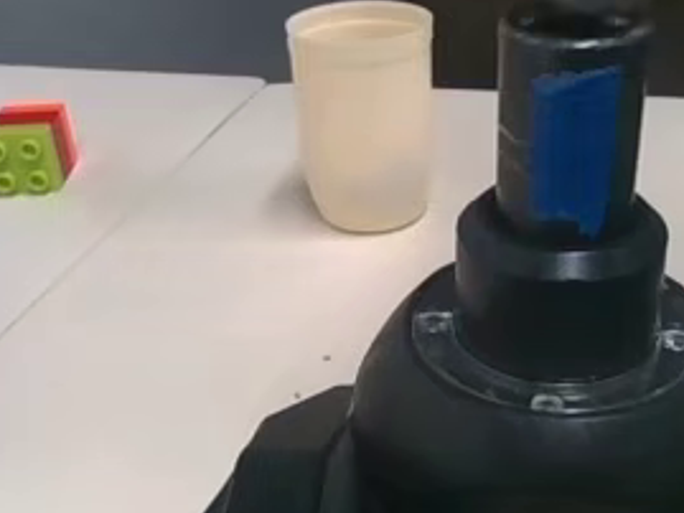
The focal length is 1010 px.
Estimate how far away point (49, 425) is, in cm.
33.5
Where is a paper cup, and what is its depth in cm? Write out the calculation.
Location: (362, 110)
Endpoints: (296, 116), (433, 116)
Span in pixels = 433 − 296 = 137 px
Real span ≈ 5.9 cm
Depth = focal length × real span ÷ span in pixels = 1010 × 5.9 ÷ 137 = 43.5 cm
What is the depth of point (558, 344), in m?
0.07
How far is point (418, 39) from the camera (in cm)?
41.0
